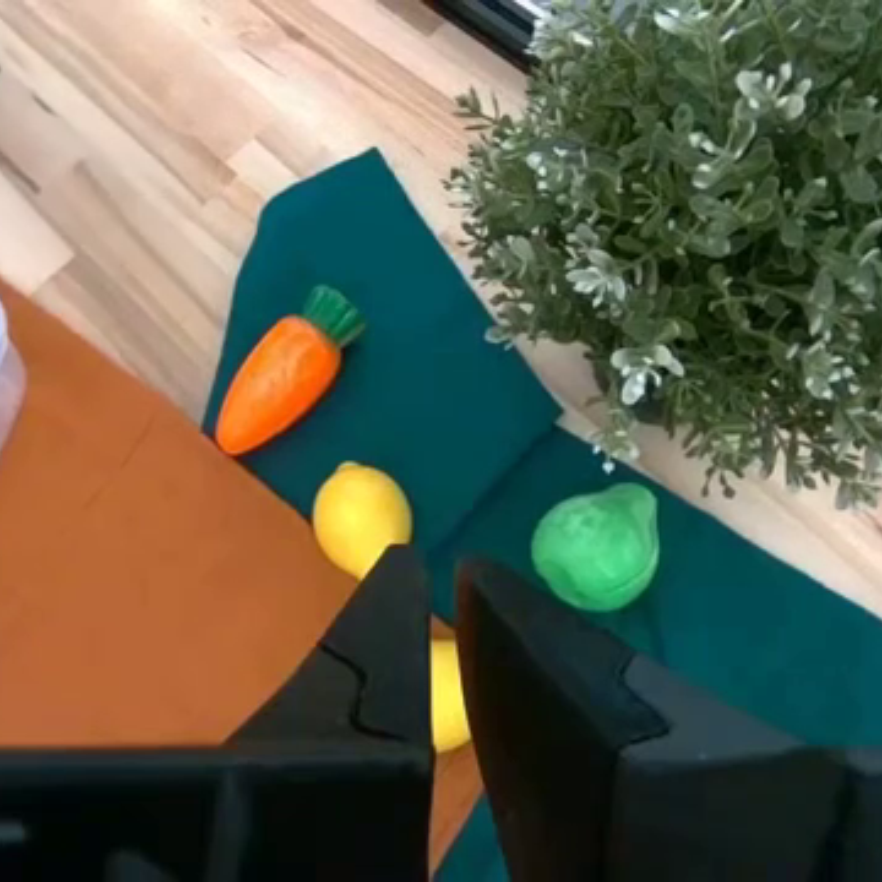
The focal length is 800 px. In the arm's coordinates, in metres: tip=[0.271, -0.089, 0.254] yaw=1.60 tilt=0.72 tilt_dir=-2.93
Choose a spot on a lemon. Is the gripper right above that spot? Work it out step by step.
Lemon: pixel (361, 518)
Spot straight below the gripper: (461, 689)
Gap right in the picture ≈ -0.039 m
Gap up in the picture ≈ 0.069 m
Picture right, in the arm's axes = (cos(yaw), sin(yaw)) = (cos(1.60), sin(1.60)) = (-0.029, 1.000)
Picture up, in the arm's axes = (-sin(yaw), cos(yaw)) = (-1.000, -0.029)
Move = gap right × picture right + gap up × picture up = -0.039 × (-0.029, 1.000) + 0.069 × (-1.000, -0.029) = (-0.068, -0.041) m
Goal = tip + move = (0.271, -0.089) + (-0.068, -0.041) = (0.203, -0.130) m
Distance to move = √((-0.068)² + (-0.041)²) = 0.079 m
Lined up (within 0.02 m)? 0.079 ≥ 0.02, so no
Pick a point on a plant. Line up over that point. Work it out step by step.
Plant: pixel (797, 219)
Spot straight below the gripper: (461, 689)
Gap right in the picture ≈ 0.096 m
Gap up in the picture ≈ 0.108 m
Picture right, in the arm's axes = (cos(yaw), sin(yaw)) = (cos(1.60), sin(1.60)) = (-0.029, 1.000)
Picture up, in the arm's axes = (-sin(yaw), cos(yaw)) = (-1.000, -0.029)
Move = gap right × picture right + gap up × picture up = 0.096 × (-0.029, 1.000) + 0.108 × (-1.000, -0.029) = (-0.111, 0.093) m
Goal = tip + move = (0.271, -0.089) + (-0.111, 0.093) = (0.160, 0.004) m
Distance to move = √((-0.111)² + 0.093²) = 0.145 m
Lined up to begin with (within 0.02 m)? 0.145 ≥ 0.02, so no
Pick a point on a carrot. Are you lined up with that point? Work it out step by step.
Carrot: pixel (280, 373)
Spot straight below the gripper: (461, 689)
Gap right in the picture ≈ -0.076 m
Gap up in the picture ≈ 0.139 m
Picture right, in the arm's axes = (cos(yaw), sin(yaw)) = (cos(1.60), sin(1.60)) = (-0.029, 1.000)
Picture up, in the arm's axes = (-sin(yaw), cos(yaw)) = (-1.000, -0.029)
Move = gap right × picture right + gap up × picture up = -0.076 × (-0.029, 1.000) + 0.139 × (-1.000, -0.029) = (-0.137, -0.080) m
Goal = tip + move = (0.271, -0.089) + (-0.137, -0.080) = (0.134, -0.169) m
Distance to move = √((-0.137)² + (-0.080)²) = 0.159 m
Lined up (within 0.02 m)? 0.159 ≥ 0.02, so no
